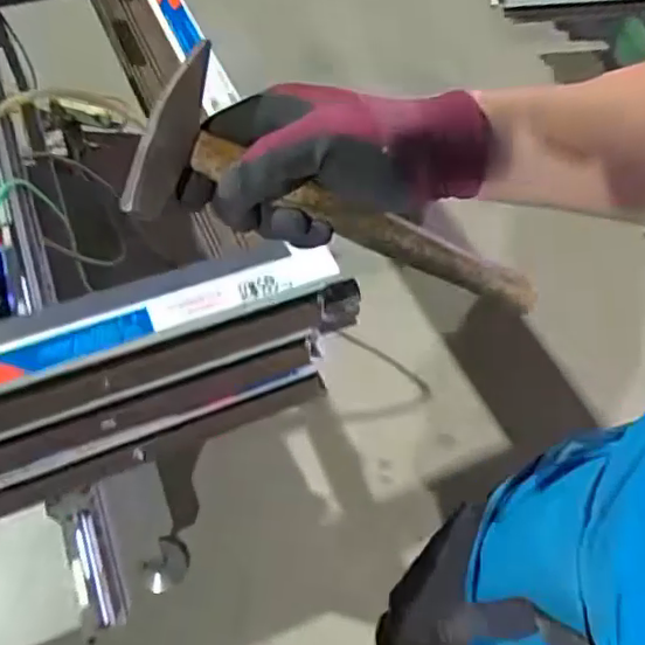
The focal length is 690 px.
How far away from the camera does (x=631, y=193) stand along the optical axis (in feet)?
1.380

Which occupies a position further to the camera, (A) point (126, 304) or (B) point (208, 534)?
(B) point (208, 534)

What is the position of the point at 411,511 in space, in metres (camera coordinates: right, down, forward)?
(0.191, 0.403, 1.469)

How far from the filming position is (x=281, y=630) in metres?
1.413

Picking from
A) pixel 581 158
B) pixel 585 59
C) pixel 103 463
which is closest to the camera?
pixel 581 158

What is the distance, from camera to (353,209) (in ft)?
1.405

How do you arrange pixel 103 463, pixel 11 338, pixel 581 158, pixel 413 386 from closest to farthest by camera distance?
1. pixel 581 158
2. pixel 11 338
3. pixel 103 463
4. pixel 413 386

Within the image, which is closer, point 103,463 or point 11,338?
point 11,338

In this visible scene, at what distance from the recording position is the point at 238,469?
4.658 feet

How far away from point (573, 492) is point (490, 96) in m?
0.265

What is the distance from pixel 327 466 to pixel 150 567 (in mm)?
403

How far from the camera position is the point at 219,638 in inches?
54.75

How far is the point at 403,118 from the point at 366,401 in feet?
4.054

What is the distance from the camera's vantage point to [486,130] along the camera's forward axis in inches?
15.59

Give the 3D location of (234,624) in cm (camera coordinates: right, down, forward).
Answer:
(-17.9, 61.4, 139.7)

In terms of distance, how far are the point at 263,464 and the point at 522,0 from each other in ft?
5.090

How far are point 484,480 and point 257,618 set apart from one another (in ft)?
1.805

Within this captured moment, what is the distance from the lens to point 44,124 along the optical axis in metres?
2.100

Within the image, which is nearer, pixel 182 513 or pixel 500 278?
pixel 500 278

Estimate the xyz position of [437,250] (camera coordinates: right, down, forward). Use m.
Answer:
(0.079, -0.049, 0.471)

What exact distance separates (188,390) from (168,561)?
896mm

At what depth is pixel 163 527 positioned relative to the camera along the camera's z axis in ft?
4.541

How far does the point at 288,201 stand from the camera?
1.364ft
